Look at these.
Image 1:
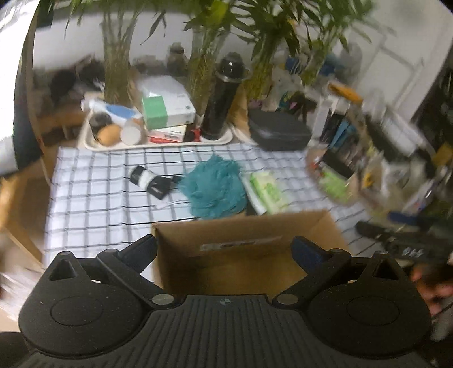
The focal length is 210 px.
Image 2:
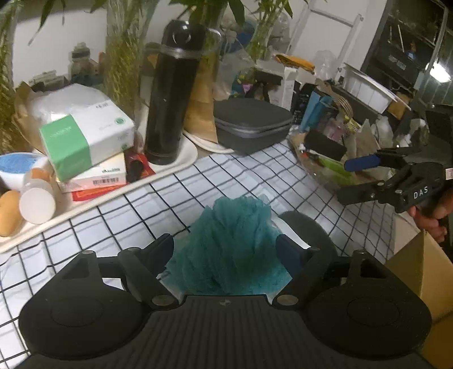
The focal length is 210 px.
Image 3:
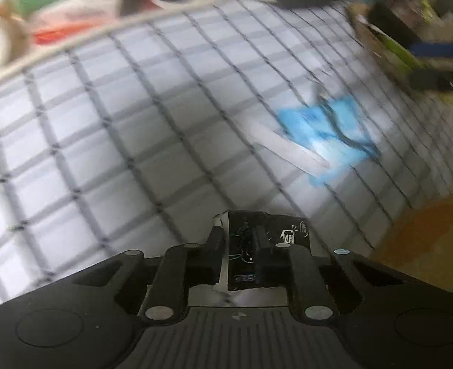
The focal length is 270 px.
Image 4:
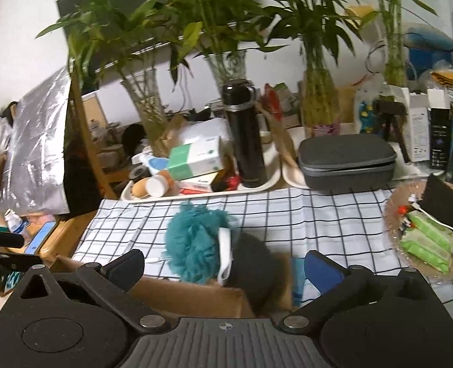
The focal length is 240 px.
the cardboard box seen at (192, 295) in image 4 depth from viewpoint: 19.7 cm
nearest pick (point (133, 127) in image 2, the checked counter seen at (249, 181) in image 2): Point (133, 127) in image 2
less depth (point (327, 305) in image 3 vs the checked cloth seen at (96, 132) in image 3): Point (327, 305) in image 3
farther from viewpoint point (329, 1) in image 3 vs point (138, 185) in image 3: Point (329, 1) in image 3
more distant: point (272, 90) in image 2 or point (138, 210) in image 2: Point (272, 90) in image 2
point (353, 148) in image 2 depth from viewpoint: 56.3 cm
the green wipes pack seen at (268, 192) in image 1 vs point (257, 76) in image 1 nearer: The green wipes pack seen at (268, 192) in image 1
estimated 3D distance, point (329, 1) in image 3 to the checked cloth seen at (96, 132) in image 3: 42.7 cm
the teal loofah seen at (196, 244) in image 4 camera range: 34.1 cm
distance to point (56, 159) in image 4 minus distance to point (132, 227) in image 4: 10.4 cm
